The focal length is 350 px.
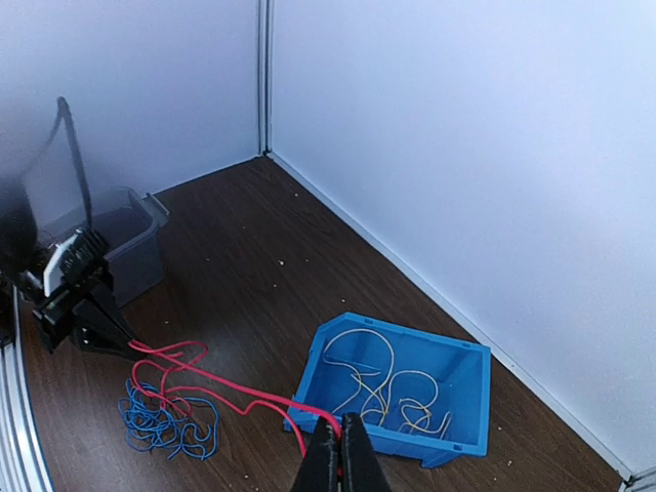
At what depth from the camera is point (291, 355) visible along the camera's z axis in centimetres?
51.2

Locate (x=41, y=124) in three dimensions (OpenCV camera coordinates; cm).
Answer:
(-60.8, -24.9, 51.8)

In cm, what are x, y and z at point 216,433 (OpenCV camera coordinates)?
(-15.6, 25.4, 40.3)

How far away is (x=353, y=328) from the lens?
0.452m

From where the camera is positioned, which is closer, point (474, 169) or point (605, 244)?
point (605, 244)

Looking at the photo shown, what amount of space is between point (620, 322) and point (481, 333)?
257 mm

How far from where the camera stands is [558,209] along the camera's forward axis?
0.398 m

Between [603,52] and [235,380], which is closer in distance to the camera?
[603,52]

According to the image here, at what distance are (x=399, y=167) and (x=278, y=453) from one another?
501 millimetres

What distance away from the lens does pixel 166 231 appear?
0.675 meters

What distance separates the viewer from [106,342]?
0.280 meters

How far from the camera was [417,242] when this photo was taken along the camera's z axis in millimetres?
640

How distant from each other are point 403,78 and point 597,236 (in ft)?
1.241

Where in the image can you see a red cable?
[269,398]

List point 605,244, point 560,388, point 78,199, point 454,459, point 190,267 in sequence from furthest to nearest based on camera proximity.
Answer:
point 78,199 → point 190,267 → point 560,388 → point 454,459 → point 605,244

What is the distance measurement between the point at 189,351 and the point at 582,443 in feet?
2.198

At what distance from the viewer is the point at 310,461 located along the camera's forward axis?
0.067 m

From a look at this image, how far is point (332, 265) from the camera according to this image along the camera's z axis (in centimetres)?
65.4
